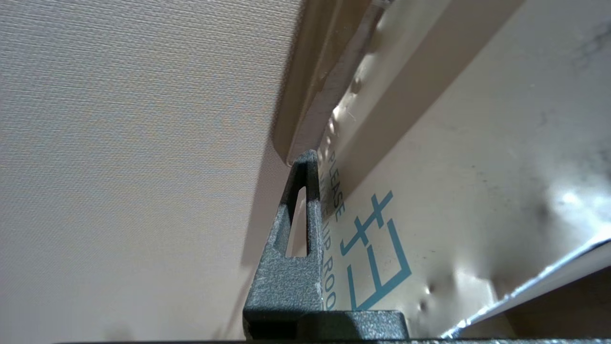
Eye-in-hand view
From the lens, the surface at (206, 77) is about 145mm away.
The depth at the surface at (193, 166) is 189mm.
Between the surface at (210, 16) and the surface at (148, 128), the object deeper in the scene is the surface at (148, 128).
From the lens, the surface at (22, 226) is about 198mm away.
The surface at (167, 20) sits 123mm from the camera.
